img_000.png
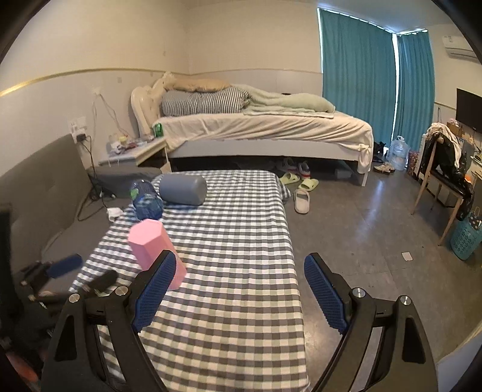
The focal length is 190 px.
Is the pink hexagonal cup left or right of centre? Left.
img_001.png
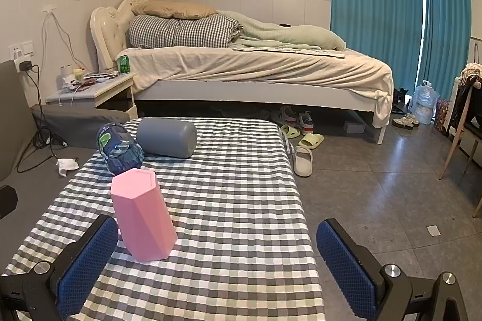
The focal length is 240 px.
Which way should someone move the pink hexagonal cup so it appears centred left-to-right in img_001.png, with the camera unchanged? Right.
